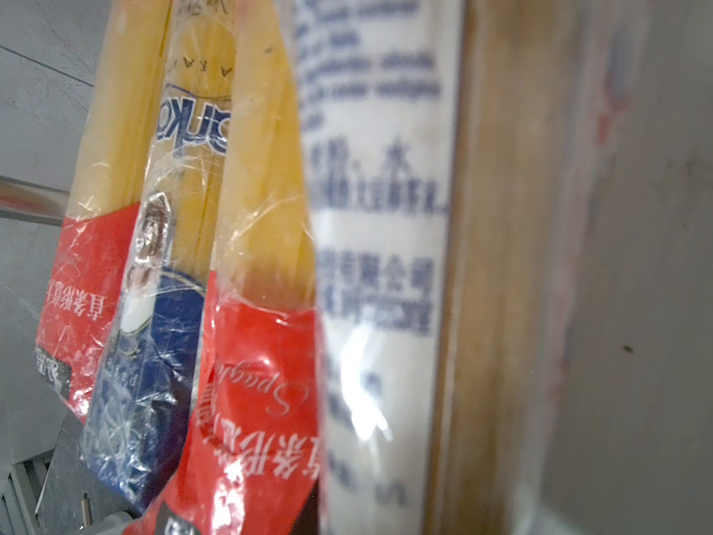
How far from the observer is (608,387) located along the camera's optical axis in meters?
0.091

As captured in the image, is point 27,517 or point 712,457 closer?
point 712,457

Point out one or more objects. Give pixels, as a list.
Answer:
- clear white-labelled spaghetti pack (380, 277)

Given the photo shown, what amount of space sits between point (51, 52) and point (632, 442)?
0.513m

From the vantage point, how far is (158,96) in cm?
19.7

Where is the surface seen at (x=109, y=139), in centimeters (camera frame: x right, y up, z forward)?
(-12.0, 5.9, 20.4)

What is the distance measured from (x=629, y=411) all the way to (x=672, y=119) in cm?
6.9

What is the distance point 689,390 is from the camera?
0.264 ft

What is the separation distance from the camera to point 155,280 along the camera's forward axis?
0.543 feet

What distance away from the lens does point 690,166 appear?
8.3cm

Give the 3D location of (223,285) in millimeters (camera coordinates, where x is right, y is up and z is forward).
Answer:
(-38, -5, 116)

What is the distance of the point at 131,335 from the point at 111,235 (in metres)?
0.058

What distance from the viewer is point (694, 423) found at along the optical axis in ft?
0.261

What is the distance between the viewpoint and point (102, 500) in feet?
1.265

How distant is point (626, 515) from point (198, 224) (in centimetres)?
16.4

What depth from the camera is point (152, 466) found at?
161mm

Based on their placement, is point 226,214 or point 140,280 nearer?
point 226,214

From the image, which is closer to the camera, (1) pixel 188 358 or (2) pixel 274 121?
(2) pixel 274 121
